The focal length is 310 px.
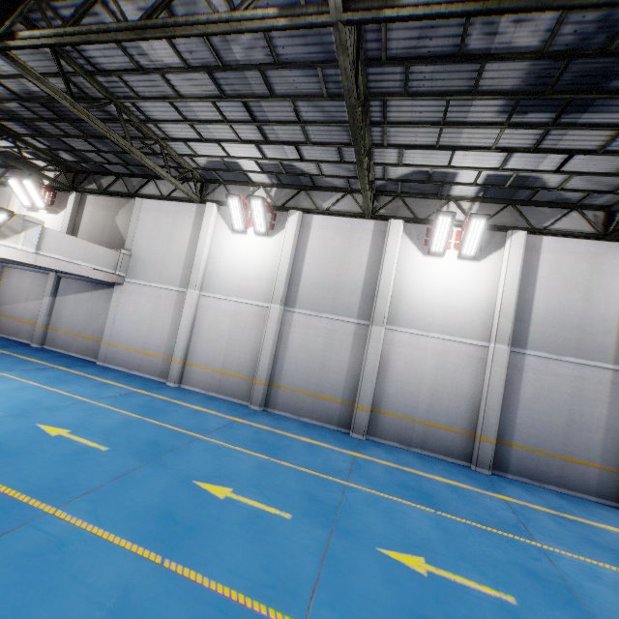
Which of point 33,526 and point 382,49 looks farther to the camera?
point 382,49

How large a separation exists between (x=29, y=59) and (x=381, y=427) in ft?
49.9

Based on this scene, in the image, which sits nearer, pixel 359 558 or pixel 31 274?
pixel 359 558

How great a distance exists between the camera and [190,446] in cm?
771

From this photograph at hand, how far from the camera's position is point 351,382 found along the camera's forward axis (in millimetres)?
11375

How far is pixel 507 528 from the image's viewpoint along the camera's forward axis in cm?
673

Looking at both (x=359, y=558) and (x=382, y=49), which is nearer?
(x=359, y=558)

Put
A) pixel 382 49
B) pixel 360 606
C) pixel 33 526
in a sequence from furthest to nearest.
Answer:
pixel 382 49, pixel 33 526, pixel 360 606

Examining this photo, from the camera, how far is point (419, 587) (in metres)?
4.56

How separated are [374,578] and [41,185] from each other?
21945 mm

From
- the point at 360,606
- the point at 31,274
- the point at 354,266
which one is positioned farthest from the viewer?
the point at 31,274

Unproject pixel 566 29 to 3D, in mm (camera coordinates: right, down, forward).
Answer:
(4320, -4711, 5207)

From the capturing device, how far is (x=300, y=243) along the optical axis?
12.5 metres

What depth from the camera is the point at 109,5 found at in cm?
639

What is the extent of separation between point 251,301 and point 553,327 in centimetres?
1065

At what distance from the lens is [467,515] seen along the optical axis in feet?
22.9

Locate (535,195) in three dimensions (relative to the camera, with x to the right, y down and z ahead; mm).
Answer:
(7479, -3764, 10250)

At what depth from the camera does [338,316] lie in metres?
11.8

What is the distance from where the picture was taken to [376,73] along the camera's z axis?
6.76 metres

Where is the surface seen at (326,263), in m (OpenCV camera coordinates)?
(0.66, -1.80, 12.12)

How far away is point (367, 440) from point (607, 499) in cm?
711

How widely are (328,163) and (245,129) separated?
2.93m

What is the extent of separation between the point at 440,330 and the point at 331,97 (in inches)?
310
